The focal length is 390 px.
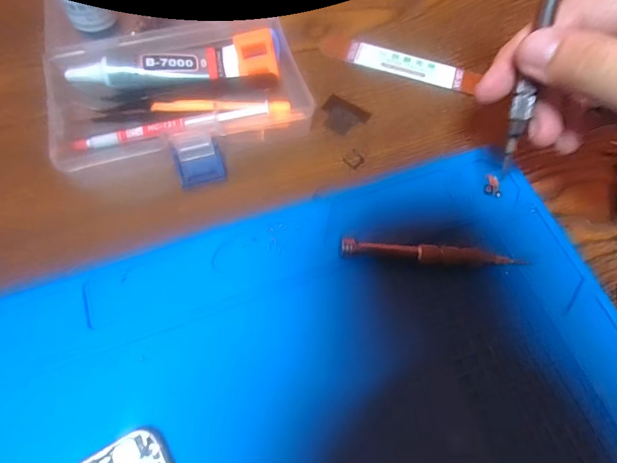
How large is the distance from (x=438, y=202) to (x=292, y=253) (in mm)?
90

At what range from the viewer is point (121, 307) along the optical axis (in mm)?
193

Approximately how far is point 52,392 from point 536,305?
245mm

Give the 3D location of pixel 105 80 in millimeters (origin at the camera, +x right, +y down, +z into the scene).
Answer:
(-125, -93, 234)

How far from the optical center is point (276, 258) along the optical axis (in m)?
0.208

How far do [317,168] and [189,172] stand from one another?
7.5 cm

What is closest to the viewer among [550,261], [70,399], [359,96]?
[70,399]

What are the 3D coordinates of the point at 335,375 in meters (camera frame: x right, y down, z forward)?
(0.013, 0.072, 0.196)

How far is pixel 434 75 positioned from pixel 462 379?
0.634 ft

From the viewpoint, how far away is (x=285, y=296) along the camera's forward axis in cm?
20.2

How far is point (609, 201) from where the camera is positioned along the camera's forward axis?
23.6cm

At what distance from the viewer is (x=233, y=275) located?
0.663ft

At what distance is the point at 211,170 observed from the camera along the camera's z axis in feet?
0.735

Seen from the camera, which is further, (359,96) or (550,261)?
(359,96)

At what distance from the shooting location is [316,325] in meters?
0.202

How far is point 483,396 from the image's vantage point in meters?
0.194

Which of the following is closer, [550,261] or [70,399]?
[70,399]

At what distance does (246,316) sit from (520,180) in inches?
7.01

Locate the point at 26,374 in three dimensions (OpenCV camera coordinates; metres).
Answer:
(-0.135, 0.068, 0.181)

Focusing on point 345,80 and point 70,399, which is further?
point 345,80

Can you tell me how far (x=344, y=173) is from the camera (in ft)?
0.767

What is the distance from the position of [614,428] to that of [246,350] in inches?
6.91

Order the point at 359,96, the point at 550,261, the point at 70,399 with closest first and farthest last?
1. the point at 70,399
2. the point at 550,261
3. the point at 359,96
